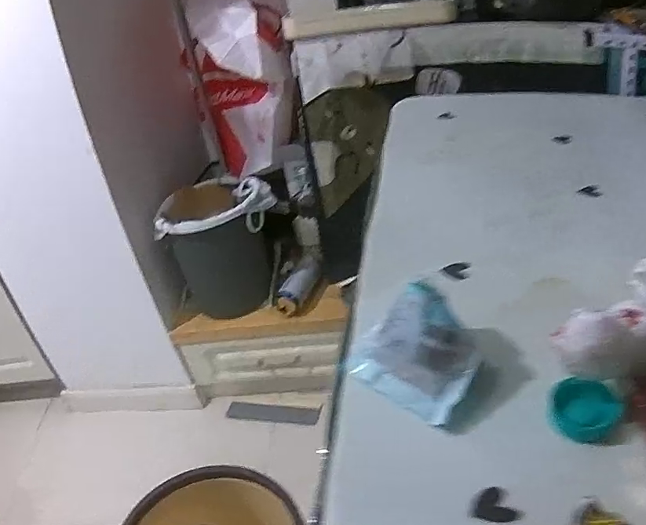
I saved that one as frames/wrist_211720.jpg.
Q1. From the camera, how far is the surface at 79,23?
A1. 106.0cm.

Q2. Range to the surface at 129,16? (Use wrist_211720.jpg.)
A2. 125.2cm.

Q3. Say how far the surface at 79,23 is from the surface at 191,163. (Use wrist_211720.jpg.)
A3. 57.9cm.

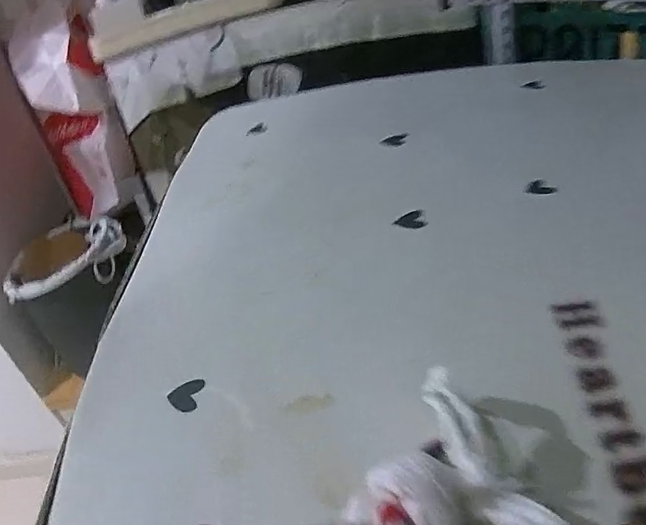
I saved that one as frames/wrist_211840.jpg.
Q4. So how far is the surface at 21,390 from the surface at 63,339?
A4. 18.6cm.

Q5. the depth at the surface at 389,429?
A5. 31.2cm.

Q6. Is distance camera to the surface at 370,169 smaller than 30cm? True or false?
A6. False.

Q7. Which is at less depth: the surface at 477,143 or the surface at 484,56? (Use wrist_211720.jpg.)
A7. The surface at 477,143.

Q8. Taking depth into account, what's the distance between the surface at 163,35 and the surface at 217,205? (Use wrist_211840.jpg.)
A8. 45.3cm.

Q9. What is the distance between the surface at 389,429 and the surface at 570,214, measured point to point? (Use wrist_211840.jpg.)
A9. 24.3cm.

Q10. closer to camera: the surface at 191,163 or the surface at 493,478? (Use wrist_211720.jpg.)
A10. The surface at 493,478.

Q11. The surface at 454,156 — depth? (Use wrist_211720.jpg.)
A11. 75.5cm.

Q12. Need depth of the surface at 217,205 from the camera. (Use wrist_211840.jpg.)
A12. 57.1cm.

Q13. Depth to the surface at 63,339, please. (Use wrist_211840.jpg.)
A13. 113.4cm.

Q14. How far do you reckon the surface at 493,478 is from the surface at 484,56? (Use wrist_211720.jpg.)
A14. 89.1cm.

